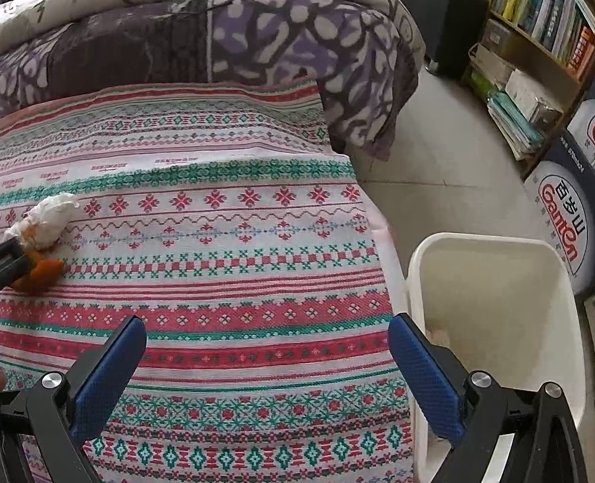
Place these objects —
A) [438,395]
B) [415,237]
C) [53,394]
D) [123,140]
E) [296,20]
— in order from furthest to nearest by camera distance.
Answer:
[415,237], [296,20], [123,140], [438,395], [53,394]

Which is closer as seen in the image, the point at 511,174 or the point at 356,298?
the point at 356,298

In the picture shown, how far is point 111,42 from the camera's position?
28.4cm

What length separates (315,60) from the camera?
1.094ft

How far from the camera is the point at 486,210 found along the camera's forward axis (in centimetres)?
62.6

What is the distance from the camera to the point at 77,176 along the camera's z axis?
0.750 feet

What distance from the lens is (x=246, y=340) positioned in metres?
0.187

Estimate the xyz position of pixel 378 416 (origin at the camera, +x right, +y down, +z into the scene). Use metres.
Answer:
(0.055, 0.113, 0.165)

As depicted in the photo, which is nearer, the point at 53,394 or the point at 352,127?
the point at 53,394

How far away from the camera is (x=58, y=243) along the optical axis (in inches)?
7.97

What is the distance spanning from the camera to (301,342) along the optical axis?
18.9 cm

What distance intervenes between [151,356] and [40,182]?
0.225 m

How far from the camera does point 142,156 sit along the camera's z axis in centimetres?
25.3

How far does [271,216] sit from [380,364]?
0.455 feet

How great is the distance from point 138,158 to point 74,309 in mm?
152

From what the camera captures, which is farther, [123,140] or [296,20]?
[296,20]

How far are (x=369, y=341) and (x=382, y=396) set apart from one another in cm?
3.9

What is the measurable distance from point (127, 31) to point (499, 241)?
516mm

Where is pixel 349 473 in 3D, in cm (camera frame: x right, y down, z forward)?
(3.7, 14.7, 14.6)

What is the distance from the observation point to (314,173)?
0.836 ft

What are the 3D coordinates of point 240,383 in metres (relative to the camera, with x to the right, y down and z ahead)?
(-0.034, 0.090, 0.172)

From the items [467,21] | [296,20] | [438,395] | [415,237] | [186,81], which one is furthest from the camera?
[467,21]

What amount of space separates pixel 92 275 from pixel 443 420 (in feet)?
0.792
